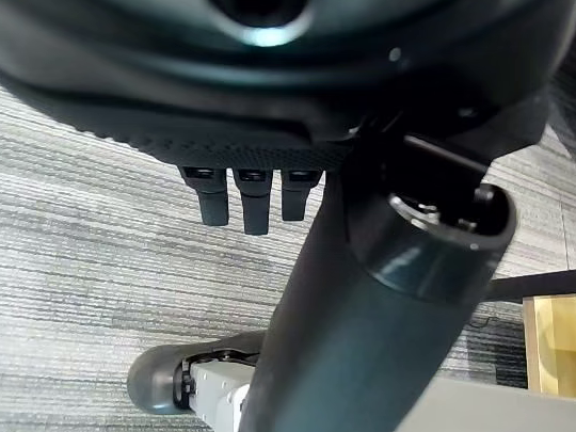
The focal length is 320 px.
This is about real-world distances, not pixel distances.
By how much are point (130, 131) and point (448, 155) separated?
0.066 m

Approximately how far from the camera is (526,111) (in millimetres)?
65

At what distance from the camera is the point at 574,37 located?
1.984 feet

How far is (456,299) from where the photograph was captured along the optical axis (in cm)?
6.4

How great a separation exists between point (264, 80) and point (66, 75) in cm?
3.0

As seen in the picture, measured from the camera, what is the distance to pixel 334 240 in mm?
73

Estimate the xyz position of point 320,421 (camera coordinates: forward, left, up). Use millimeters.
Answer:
(86, -9, -57)

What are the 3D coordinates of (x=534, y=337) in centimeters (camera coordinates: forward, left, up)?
(36.4, -28.6, -14.1)

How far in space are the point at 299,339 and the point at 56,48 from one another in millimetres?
77

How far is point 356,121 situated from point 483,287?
0.043 metres

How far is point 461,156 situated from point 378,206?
0.023 meters

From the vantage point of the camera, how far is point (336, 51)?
0.048 metres

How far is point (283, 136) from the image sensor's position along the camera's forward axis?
0.219ft

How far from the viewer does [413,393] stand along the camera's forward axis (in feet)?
0.257

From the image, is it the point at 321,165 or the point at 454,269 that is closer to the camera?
the point at 454,269

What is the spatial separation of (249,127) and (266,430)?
0.093 metres

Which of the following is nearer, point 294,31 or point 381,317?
point 294,31

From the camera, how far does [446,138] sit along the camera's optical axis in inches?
2.76

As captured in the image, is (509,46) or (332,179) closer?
(509,46)

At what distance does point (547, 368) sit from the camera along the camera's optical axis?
0.353 metres

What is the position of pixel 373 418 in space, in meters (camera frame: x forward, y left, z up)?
(0.082, -0.022, -0.053)
